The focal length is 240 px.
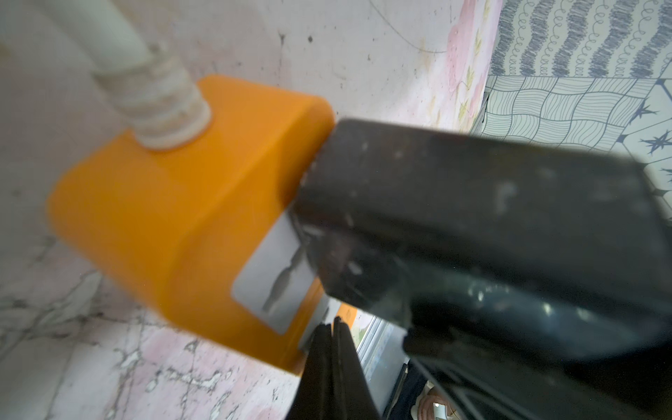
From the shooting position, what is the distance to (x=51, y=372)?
6.6 cm

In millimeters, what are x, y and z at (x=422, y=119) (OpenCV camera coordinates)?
(99, -86, 255)

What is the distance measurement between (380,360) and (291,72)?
444 mm

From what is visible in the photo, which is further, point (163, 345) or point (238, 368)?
point (238, 368)

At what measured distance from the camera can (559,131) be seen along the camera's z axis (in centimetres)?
55.9

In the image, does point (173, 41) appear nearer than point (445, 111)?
Yes

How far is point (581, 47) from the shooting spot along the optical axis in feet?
1.484

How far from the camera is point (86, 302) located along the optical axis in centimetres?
6.8

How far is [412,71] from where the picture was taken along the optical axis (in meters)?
0.200

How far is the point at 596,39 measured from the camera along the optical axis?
0.434 meters

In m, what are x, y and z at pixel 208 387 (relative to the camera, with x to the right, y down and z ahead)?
(-0.060, 0.084, 0.115)

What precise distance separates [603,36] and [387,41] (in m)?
0.565

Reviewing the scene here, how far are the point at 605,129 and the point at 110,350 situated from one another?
81.9cm

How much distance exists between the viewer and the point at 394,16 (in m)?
0.154

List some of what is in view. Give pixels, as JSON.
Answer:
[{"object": "black plug", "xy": [473, 218]}]

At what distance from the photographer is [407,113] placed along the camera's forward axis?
217 mm

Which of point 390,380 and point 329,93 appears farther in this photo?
point 390,380

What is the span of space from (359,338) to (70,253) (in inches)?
11.50
